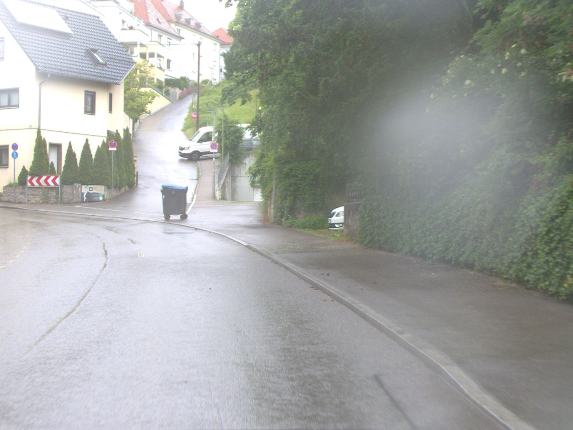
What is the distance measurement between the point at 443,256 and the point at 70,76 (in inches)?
1919

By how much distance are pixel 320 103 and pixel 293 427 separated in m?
17.4

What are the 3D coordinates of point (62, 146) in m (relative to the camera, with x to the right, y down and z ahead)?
(-12.48, -3.79, 68.11)

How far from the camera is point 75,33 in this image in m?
71.9

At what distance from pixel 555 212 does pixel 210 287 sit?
5.89 m

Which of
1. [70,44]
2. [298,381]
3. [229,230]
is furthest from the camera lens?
[70,44]

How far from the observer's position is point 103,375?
1038 centimetres

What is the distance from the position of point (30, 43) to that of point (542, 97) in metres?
53.2

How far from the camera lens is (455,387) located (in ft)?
32.1

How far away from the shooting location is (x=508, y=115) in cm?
2100

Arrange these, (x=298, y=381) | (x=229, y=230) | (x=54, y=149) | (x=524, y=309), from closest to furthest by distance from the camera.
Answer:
1. (x=298, y=381)
2. (x=524, y=309)
3. (x=229, y=230)
4. (x=54, y=149)

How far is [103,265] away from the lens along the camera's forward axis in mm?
24370

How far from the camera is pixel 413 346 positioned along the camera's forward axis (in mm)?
11978

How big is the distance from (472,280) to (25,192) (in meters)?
50.0

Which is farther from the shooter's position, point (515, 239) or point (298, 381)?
point (515, 239)

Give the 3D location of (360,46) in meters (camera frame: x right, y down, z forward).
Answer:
(1.54, -3.49, 25.66)

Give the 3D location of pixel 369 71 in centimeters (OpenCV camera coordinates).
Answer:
(169, -293, 2522)

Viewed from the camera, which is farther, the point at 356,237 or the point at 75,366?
the point at 356,237

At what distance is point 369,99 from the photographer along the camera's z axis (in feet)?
80.7

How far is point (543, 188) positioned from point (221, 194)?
165 feet

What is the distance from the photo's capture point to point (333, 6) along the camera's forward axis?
27311mm

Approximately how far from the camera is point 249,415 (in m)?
8.55

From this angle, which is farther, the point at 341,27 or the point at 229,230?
the point at 229,230
